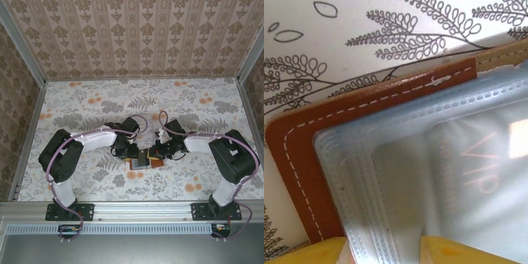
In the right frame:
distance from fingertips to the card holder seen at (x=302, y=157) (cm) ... 4.0
